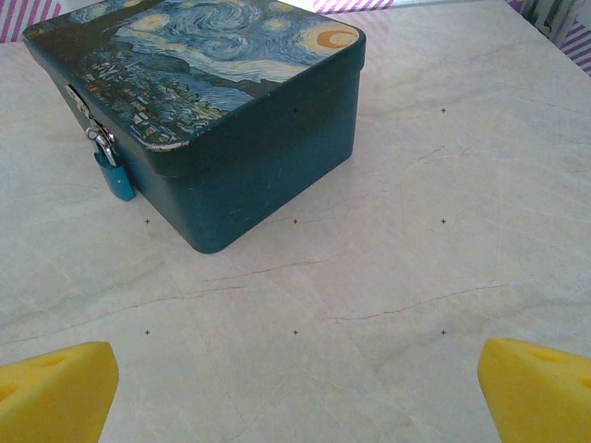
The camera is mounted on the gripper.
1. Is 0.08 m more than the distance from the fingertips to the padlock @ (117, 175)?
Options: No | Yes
No
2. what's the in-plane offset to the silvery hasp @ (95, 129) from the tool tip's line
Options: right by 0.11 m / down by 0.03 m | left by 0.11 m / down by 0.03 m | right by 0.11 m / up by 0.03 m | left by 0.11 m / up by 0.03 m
left by 0.11 m / up by 0.03 m
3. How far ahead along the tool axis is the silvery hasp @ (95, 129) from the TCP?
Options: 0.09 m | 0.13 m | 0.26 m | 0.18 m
0.13 m
